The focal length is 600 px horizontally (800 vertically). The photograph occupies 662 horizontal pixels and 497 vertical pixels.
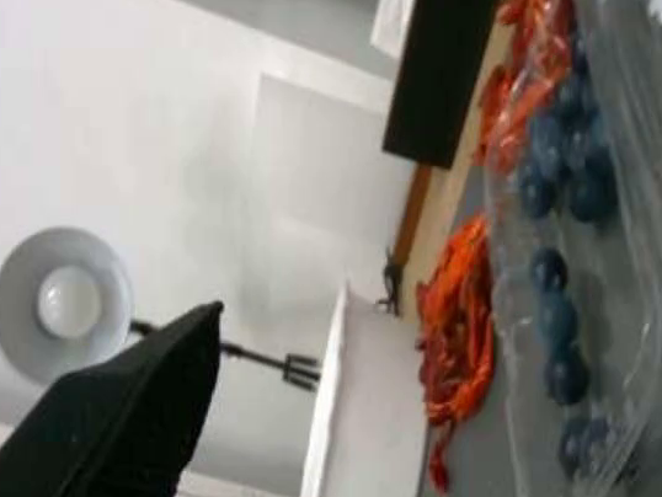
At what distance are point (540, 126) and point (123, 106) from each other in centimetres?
68.5

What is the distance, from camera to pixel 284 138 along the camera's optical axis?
0.833 metres

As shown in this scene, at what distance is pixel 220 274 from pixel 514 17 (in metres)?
0.672

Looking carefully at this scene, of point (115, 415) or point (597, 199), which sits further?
point (597, 199)

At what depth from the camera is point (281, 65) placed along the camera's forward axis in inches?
31.62

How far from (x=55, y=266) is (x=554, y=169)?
54.6cm

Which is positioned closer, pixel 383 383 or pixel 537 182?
pixel 537 182

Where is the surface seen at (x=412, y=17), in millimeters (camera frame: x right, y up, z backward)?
(82, 168, -586)

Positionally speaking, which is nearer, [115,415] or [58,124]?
[115,415]

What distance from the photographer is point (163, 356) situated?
9.9 cm

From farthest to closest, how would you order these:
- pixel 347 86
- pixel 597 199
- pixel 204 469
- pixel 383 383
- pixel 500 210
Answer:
pixel 204 469, pixel 347 86, pixel 383 383, pixel 500 210, pixel 597 199

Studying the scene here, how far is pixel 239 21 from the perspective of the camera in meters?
0.792

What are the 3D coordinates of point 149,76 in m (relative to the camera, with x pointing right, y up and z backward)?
(-0.233, 0.168, -0.838)

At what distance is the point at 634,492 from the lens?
197mm

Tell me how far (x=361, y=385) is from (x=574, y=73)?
0.281 metres

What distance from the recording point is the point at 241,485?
1.164 metres

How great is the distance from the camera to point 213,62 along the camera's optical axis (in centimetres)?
81.7

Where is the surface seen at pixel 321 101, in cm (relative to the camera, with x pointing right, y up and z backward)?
(-0.8, 14.2, -79.2)

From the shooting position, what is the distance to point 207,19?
0.792m

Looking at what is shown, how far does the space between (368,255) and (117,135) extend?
376 mm

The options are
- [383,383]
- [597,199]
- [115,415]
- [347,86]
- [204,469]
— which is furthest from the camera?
[204,469]

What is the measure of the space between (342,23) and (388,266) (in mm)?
262

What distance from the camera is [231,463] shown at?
1.177 metres
